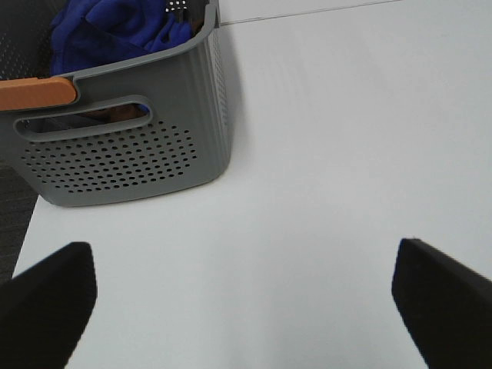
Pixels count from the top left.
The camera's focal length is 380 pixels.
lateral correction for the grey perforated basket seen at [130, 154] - 112mm to the left.
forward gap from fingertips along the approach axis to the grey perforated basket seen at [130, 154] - 266mm.
